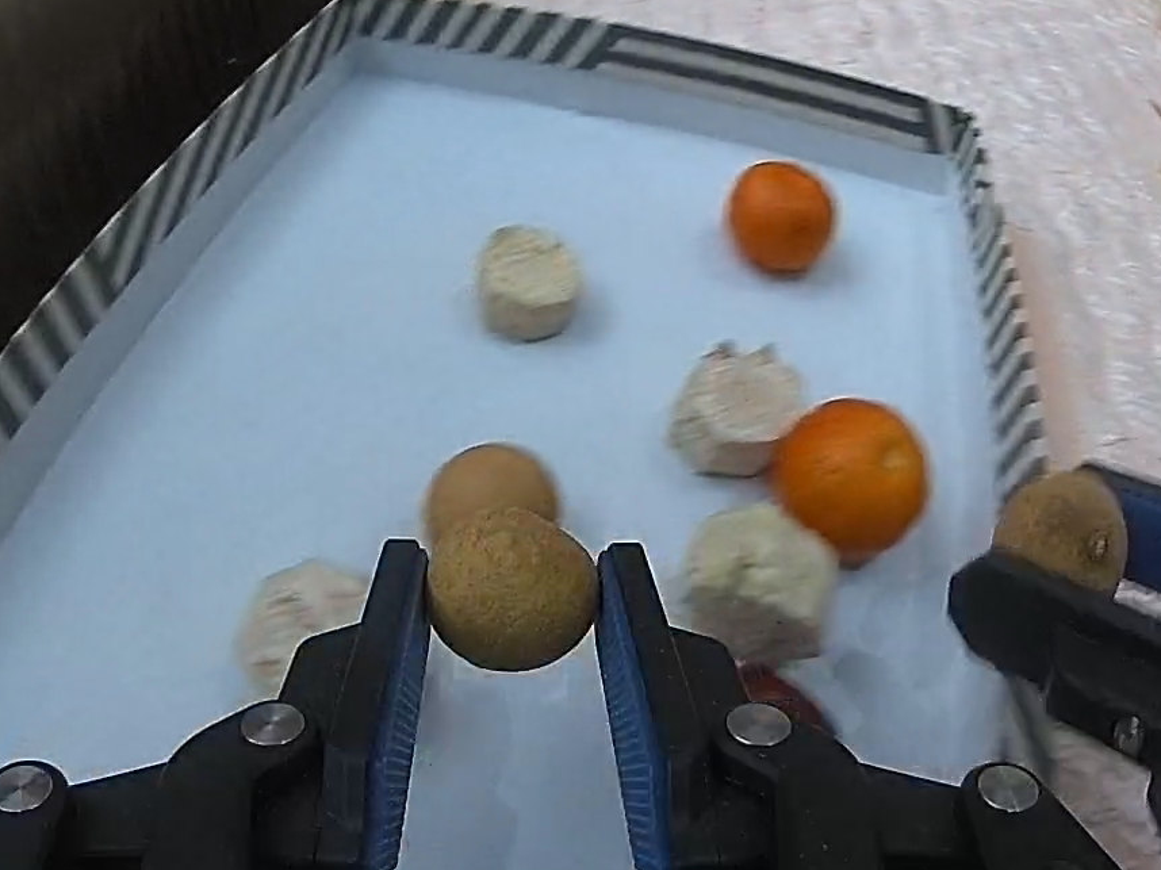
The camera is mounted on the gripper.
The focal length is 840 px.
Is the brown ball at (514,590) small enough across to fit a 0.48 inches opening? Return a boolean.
false
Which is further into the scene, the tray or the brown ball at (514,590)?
the tray
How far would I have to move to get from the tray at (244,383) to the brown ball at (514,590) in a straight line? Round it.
5 inches
